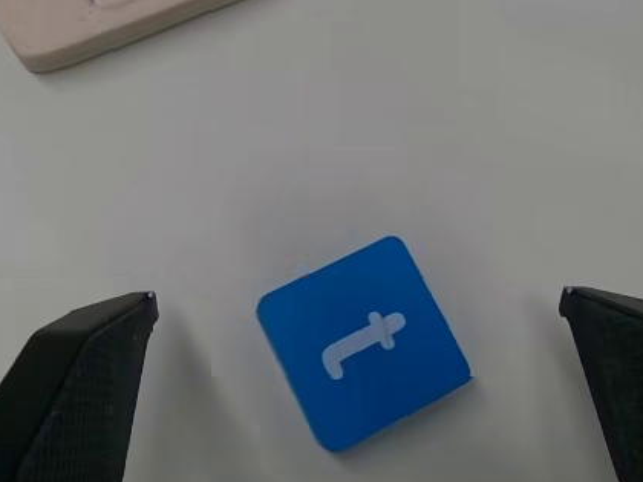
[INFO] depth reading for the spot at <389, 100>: 5.4 inches
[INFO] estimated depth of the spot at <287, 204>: 4.9 inches
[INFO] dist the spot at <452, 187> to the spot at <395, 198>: 0.5 inches
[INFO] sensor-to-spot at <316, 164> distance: 5.1 inches
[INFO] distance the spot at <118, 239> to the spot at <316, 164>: 1.7 inches
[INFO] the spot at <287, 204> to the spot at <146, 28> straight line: 1.9 inches
